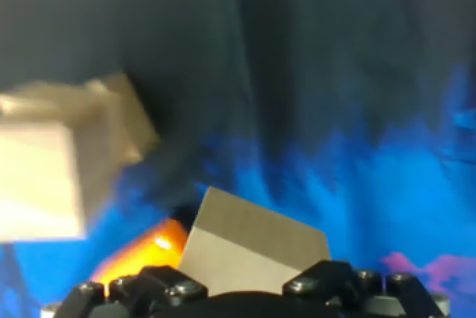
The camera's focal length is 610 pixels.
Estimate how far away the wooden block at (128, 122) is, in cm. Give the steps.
Real size ≈ 6.4 cm
Edge pixels: (106, 77), (144, 154)
Size in pixels = sqrt((144 - 106)^2 + (154 - 77)^2) = 86 px
Depth = focal length * real size / size in pixels = 610 * 6.4 / 86 = 45.4 cm
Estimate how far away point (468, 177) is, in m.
0.485
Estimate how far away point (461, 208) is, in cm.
49.0
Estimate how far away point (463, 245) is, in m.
0.495
